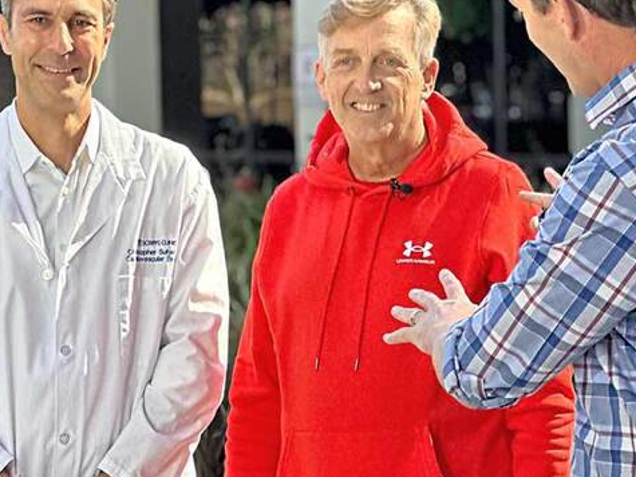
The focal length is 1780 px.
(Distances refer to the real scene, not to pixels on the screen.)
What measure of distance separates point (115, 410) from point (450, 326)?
3.29 feet

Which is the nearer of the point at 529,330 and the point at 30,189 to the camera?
the point at 529,330

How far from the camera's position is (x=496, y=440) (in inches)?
151

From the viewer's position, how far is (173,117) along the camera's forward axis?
19595 mm

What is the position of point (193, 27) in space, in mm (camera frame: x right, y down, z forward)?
(-1354, -2297, 19340)

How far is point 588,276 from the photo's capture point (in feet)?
9.72

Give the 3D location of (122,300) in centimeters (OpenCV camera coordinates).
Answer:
(-44, 14, 399)

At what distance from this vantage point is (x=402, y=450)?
12.3 ft

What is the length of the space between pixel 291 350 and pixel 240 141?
15118mm

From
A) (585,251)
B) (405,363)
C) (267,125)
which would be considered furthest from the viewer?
(267,125)

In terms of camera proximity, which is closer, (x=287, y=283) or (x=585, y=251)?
(x=585, y=251)

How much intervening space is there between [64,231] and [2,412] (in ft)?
1.40

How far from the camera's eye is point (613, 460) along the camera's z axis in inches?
120

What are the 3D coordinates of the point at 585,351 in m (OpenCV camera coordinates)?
(0.46, 0.19, 3.07)

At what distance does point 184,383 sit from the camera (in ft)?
13.0

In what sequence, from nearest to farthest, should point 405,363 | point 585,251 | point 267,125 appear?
point 585,251 < point 405,363 < point 267,125

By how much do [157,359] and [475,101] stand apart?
12.8 m

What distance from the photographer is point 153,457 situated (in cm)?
389

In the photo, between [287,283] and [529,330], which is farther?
[287,283]

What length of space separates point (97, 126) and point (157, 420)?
707mm

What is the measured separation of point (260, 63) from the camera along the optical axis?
18528mm

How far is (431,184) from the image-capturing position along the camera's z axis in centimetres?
391

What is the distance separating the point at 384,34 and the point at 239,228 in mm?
5590
